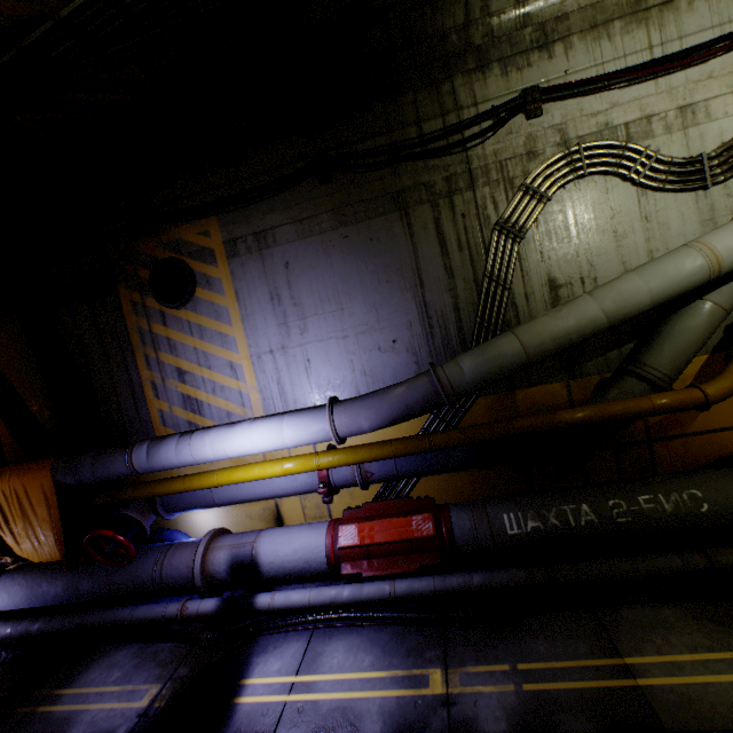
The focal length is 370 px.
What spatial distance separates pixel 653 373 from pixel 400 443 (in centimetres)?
315

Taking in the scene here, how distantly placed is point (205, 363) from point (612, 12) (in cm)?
755

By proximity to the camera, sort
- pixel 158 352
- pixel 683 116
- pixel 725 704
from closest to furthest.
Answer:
1. pixel 725 704
2. pixel 683 116
3. pixel 158 352

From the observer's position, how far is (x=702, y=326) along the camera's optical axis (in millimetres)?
4246

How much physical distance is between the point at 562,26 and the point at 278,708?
8.47 metres

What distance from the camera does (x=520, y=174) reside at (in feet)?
16.7

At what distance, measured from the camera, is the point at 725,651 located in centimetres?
299

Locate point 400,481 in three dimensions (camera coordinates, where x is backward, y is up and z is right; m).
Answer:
(-5.71, -1.79, 0.53)

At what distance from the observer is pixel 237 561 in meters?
4.97

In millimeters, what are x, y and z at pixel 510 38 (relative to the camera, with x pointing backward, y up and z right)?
(-4953, 4435, 1943)

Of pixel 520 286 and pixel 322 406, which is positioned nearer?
pixel 322 406

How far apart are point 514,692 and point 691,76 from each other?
7205 mm

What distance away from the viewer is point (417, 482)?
18.6 feet

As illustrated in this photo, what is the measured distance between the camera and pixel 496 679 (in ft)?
10.4

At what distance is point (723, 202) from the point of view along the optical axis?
15.5 ft

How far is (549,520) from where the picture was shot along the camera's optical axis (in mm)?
4270

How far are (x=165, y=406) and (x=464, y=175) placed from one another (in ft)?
19.8

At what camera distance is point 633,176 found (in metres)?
4.80

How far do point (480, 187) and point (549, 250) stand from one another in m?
1.31

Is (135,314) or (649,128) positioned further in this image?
(135,314)

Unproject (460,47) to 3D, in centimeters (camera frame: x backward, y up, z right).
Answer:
(-505, 440, 130)

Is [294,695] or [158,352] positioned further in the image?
[158,352]

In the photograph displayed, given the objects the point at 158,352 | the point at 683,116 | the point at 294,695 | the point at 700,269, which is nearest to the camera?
the point at 294,695
